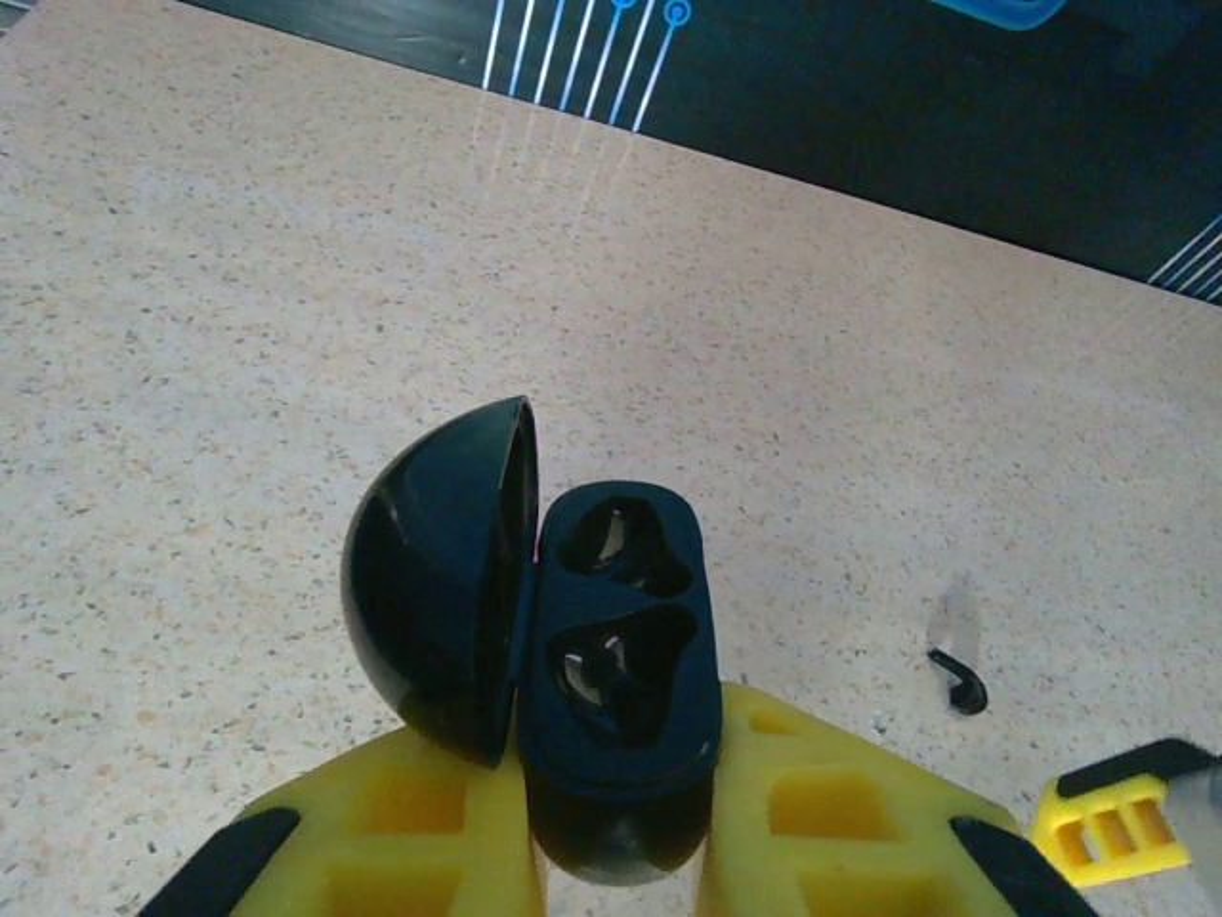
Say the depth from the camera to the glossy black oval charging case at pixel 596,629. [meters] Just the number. 0.081
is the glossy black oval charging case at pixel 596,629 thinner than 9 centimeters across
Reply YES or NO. YES.
